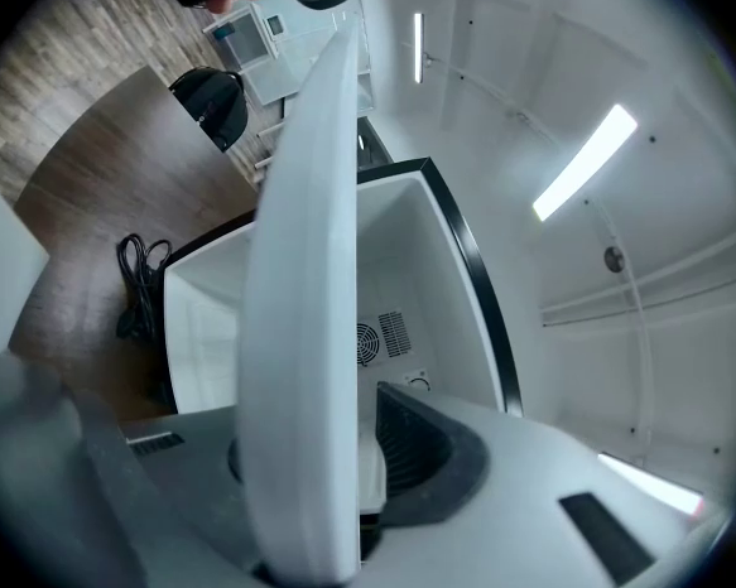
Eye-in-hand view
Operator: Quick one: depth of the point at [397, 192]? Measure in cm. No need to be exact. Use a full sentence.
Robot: The estimated depth of the point at [397, 192] from the camera is 22 centimetres.
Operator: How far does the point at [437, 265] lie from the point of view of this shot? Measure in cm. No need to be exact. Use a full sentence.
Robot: The distance between the lens and the point at [437, 265] is 23 centimetres.
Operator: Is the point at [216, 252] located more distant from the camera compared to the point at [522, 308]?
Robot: No.
